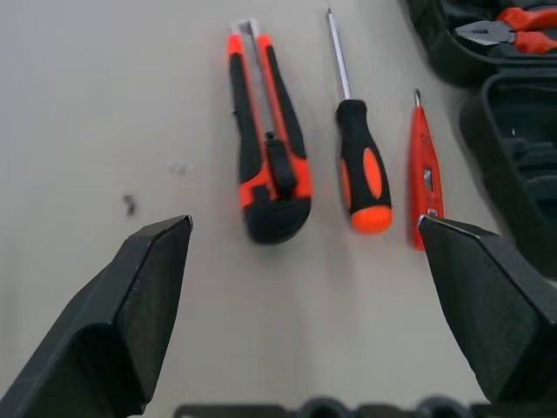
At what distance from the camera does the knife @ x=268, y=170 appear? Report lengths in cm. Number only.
18.6
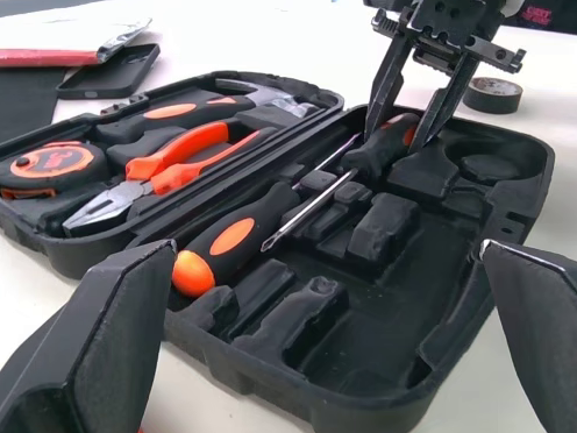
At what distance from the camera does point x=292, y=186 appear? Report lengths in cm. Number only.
26.1
